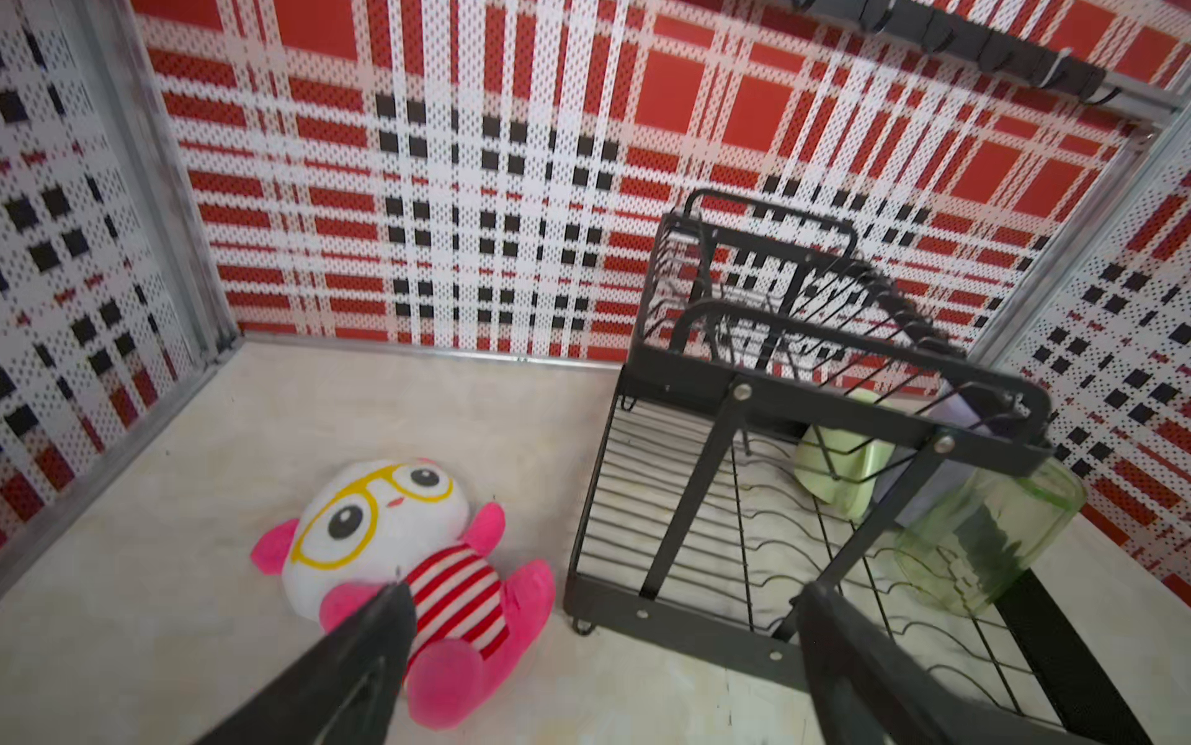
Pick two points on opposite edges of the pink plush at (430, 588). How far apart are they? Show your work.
Physical size ≈ 17.5 cm
Endpoints: (324, 489), (514, 667)
Size in pixels = sqrt((514 - 324)^2 + (667 - 489)^2) = 260 px
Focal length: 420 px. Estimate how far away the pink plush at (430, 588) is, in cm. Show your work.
Distance from the camera = focal length * physical size / size in pixels = 420 * 17.5 / 260 = 28.3 cm
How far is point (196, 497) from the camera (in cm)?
35.6
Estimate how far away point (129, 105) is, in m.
0.393
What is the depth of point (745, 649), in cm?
29.4
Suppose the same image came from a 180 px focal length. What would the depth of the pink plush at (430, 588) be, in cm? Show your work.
Distance from the camera = focal length * physical size / size in pixels = 180 * 17.5 / 260 = 12.1 cm
